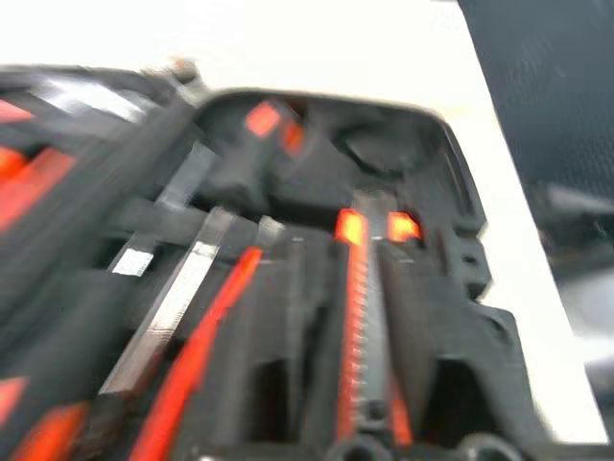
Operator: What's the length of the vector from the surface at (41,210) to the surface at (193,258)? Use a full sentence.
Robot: The distance of the surface at (41,210) from the surface at (193,258) is about 6.0 centimetres.
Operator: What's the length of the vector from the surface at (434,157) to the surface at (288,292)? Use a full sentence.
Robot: The distance of the surface at (434,157) from the surface at (288,292) is about 13.8 centimetres.
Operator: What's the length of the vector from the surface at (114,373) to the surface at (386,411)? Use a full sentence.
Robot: The distance of the surface at (114,373) from the surface at (386,411) is about 7.5 centimetres.
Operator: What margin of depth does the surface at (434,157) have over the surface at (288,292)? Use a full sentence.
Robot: The surface at (434,157) is more remote from the camera than the surface at (288,292) by 11.0 centimetres.
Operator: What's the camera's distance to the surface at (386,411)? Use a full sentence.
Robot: The range from the camera to the surface at (386,411) is 7.5 centimetres.
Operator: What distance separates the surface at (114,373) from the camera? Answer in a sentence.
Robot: The camera's distance to the surface at (114,373) comes out to 10.4 centimetres.
